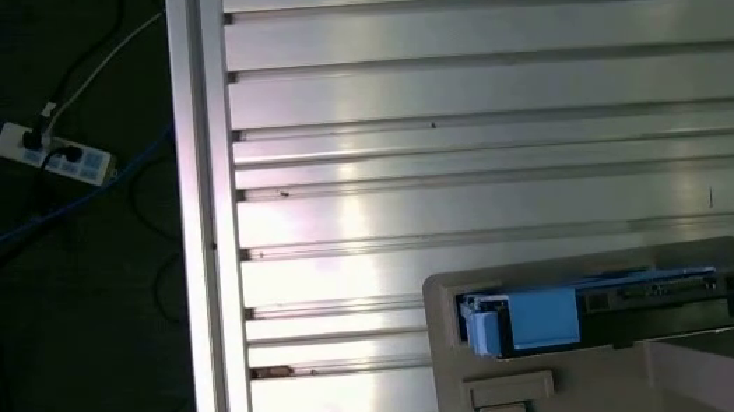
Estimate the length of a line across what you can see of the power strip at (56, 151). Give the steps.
Physical size ≈ 7.4 cm
Edges: (50, 172), (60, 139)
Size in pixels = √((60 − 50)² + (172 − 139)²) = 34 px
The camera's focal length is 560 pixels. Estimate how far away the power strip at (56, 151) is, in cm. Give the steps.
Distance from the camera = focal length × physical size / size in pixels = 560 × 7.4 / 34 = 121.9 cm
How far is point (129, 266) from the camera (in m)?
1.180
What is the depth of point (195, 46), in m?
0.370
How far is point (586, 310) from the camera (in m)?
0.219
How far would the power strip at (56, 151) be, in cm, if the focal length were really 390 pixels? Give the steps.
Distance from the camera = focal length × physical size / size in pixels = 390 × 7.4 / 34 = 84.9 cm
